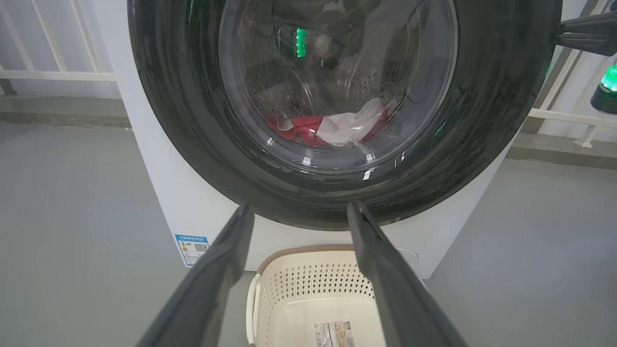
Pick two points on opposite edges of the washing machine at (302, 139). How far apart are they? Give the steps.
Physical span ≈ 52.3 cm
Opposite edges: (136, 139), (511, 139)
Span in pixels = 511 − 136 = 375 px
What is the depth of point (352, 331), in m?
0.455
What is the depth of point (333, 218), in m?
0.377
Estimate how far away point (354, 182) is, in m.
0.359
